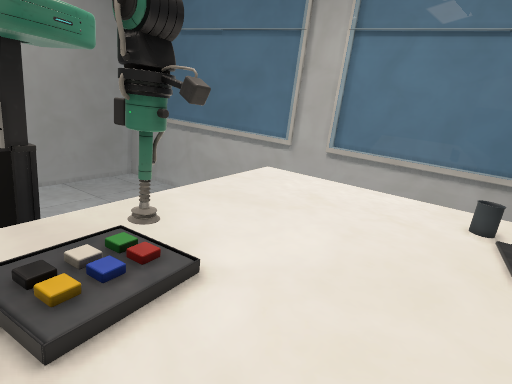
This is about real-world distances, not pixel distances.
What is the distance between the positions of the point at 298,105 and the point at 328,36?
60.7 cm

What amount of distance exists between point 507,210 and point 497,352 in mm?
2358

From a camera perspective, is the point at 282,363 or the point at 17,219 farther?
the point at 17,219

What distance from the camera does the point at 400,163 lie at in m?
2.477

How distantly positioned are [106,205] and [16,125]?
0.349 metres

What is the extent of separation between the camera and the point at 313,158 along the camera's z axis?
2.869 metres

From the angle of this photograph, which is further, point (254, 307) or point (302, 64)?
point (302, 64)

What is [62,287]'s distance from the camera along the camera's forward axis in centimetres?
35.4

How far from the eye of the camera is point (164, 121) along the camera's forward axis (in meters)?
0.411

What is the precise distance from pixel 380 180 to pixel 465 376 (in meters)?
2.423

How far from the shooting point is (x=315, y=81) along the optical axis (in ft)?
8.973

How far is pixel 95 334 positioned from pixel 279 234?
0.407m

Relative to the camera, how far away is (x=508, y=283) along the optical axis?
1.908 ft

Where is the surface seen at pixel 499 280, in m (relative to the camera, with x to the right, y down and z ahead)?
(0.461, 0.167, 0.589)

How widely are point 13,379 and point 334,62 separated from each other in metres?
2.807

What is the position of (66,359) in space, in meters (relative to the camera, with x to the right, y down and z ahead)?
(-0.187, 0.165, 0.307)

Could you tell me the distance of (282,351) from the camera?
0.351 m

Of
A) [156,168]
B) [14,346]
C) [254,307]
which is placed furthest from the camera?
[156,168]

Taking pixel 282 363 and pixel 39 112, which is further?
pixel 39 112

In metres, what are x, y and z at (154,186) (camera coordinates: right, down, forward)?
(-1.209, -0.066, 3.711)

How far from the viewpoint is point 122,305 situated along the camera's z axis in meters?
0.363

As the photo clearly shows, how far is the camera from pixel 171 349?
335 mm

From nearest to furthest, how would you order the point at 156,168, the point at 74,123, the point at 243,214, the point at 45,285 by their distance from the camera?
the point at 45,285 → the point at 243,214 → the point at 74,123 → the point at 156,168
